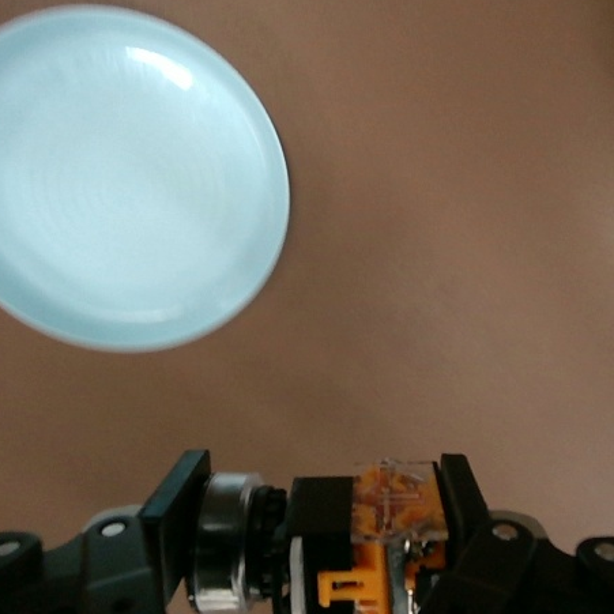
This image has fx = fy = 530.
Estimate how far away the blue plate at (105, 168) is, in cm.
29.1
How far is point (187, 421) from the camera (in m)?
0.366
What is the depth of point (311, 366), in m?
0.373
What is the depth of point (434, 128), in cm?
33.5
